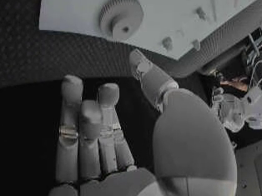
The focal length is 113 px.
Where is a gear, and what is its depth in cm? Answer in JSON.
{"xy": [119, 16], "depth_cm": 11.5}
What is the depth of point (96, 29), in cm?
13.7
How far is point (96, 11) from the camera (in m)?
0.112
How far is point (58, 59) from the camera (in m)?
0.147
